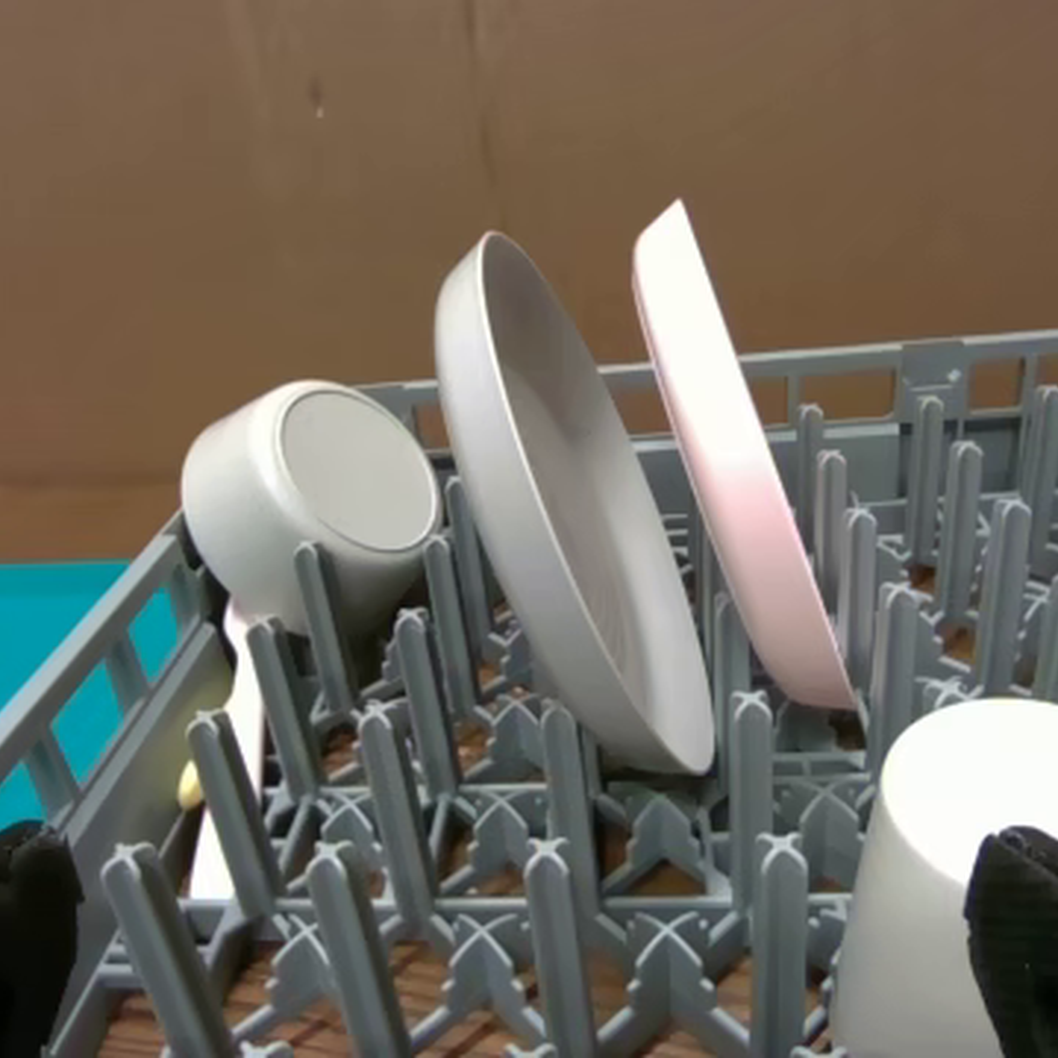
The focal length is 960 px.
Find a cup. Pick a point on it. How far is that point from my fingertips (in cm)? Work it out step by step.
Where the fingertips would meet: at (518, 875), depth ≈ 9.5 cm
Cup: at (304, 468), depth ≈ 38.5 cm
Forward = object depth - fingertip depth = 38.5 - 9.5 = 29.0 cm
Right of the fingertips ≈ -8.7 cm
Down from the fingertips ≈ -5.7 cm
Distance = sqrt(forward^2 + right^2 + down^2) = sqrt(29.0^2 + (-8.7)^2 + (-5.7)^2) = 30.8 cm
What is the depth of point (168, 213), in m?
0.619
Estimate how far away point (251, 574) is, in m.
0.379
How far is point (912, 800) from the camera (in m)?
0.191
